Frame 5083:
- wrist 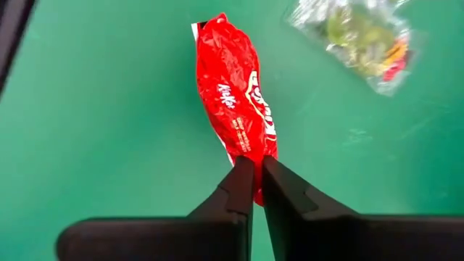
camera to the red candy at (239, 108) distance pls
Roughly 10.3 cm

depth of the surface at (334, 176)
Roughly 15.5 cm

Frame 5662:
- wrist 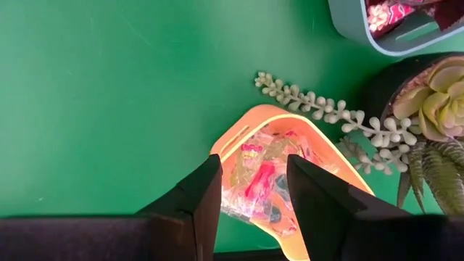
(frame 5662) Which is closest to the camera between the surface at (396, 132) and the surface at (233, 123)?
The surface at (396, 132)

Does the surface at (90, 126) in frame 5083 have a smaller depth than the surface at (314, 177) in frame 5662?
No

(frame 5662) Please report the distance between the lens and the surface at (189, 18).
Roughly 18.6 cm

